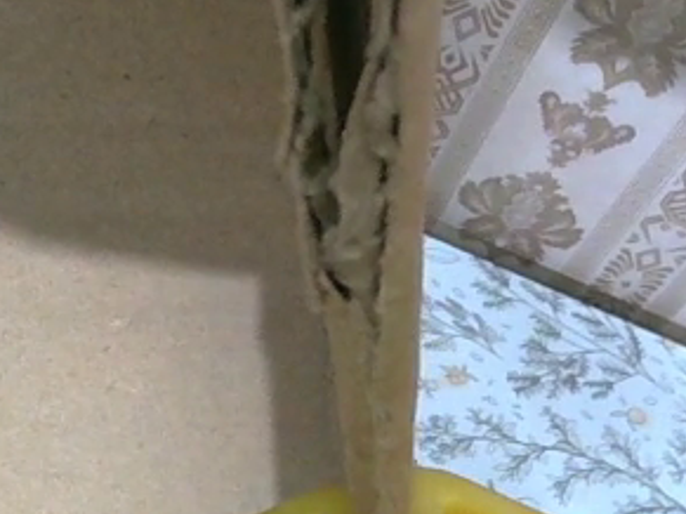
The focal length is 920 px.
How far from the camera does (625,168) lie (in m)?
0.446

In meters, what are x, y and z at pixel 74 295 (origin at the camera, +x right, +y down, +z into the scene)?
(-0.038, 0.005, 0.132)

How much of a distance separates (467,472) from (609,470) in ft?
0.240

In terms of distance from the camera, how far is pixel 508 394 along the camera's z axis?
1.485 feet

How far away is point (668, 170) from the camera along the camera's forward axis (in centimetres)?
43.9

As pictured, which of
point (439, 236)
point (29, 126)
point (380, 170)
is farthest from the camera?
point (439, 236)

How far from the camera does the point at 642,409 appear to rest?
0.470m

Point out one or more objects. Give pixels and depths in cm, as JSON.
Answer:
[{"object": "doubled upright cardboard wall", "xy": [368, 201], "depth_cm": 5.5}]

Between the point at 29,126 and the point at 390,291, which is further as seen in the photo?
the point at 29,126

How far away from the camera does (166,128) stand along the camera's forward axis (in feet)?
0.385

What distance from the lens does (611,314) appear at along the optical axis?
0.504m

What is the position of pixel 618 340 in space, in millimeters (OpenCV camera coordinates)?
(147, 44, 492)

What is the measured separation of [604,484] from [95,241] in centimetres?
36.6

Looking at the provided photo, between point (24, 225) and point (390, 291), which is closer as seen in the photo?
point (390, 291)

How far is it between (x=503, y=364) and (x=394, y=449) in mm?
407

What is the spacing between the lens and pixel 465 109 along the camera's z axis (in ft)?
1.468

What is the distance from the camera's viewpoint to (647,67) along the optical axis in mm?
400

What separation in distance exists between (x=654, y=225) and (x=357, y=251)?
43.9 centimetres
